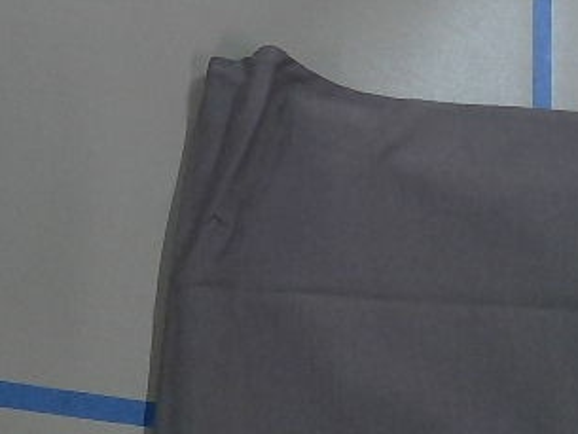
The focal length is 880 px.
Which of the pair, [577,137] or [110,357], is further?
[577,137]

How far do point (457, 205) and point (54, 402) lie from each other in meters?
0.199

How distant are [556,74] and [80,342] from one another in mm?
270

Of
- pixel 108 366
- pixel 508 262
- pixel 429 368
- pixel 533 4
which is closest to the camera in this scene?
pixel 108 366

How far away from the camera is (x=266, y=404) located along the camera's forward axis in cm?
36.1

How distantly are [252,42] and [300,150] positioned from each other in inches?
2.36

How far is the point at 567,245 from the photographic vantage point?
417mm

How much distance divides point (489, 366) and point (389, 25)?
0.174 meters

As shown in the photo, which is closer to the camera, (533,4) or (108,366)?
(108,366)

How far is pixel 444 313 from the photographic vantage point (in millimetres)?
392

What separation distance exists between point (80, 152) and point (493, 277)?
7.61 inches

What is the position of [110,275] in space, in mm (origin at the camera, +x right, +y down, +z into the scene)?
(-75, 25, 369)

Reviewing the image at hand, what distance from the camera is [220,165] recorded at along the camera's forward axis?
39.2 centimetres

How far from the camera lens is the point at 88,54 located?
0.401 meters

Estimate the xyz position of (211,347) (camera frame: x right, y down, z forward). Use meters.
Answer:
(-0.032, 0.054, 0.365)

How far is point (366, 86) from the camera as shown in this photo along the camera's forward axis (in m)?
0.426

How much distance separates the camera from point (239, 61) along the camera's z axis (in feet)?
1.362

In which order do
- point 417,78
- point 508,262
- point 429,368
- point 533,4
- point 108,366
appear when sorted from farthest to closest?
point 533,4, point 417,78, point 508,262, point 429,368, point 108,366

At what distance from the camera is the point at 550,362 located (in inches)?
15.51

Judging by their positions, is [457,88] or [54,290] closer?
[54,290]

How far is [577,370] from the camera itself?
395mm

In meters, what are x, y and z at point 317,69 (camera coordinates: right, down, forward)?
(0.014, -0.071, 0.424)

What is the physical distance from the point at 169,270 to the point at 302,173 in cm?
7.5
